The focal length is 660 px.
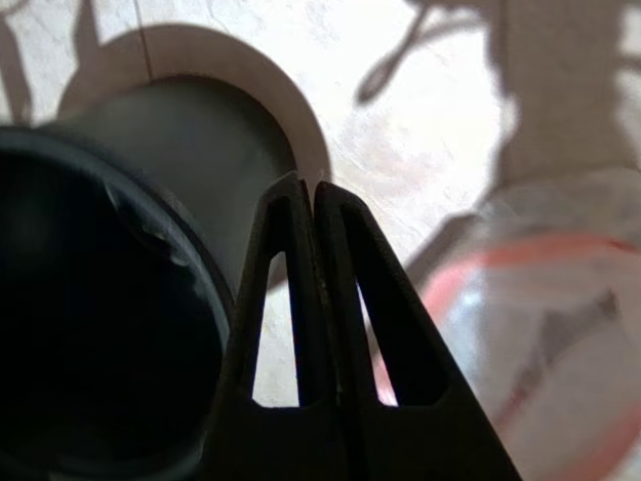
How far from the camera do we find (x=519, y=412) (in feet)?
1.55

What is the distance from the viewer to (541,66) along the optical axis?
52.7cm

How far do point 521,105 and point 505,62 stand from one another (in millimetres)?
38

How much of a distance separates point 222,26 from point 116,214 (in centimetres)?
21.5

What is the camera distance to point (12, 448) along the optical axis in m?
0.44

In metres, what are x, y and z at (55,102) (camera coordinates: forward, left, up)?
(0.617, 0.258, 0.134)

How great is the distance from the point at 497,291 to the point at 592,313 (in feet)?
0.21

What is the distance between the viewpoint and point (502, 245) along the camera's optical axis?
51.1 cm

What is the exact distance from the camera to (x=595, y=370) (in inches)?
18.40

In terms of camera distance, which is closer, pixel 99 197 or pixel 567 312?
pixel 567 312

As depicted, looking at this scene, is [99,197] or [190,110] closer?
[190,110]

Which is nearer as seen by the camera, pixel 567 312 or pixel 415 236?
pixel 567 312

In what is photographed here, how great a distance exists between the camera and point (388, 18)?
1.747 feet

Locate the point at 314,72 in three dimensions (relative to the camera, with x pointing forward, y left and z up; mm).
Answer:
(561, 7, 143)

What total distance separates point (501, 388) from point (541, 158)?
7.67 inches

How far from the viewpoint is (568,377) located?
1.526ft

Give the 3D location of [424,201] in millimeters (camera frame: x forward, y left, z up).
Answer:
(596, -89, 35)

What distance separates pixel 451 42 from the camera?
0.53m

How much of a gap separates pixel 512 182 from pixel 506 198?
0.02 meters

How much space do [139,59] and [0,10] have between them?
144 millimetres

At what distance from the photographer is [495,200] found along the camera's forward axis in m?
0.56
